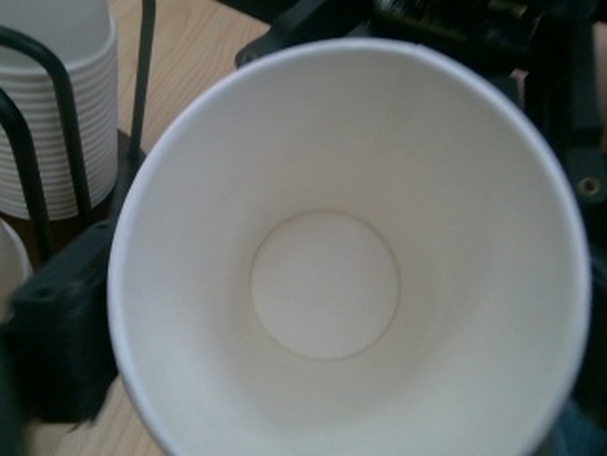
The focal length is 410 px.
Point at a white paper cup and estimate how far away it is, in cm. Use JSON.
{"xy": [348, 265], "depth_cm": 11.2}
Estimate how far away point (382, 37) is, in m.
0.138
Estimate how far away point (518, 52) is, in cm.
12.6
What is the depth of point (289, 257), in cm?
11.4
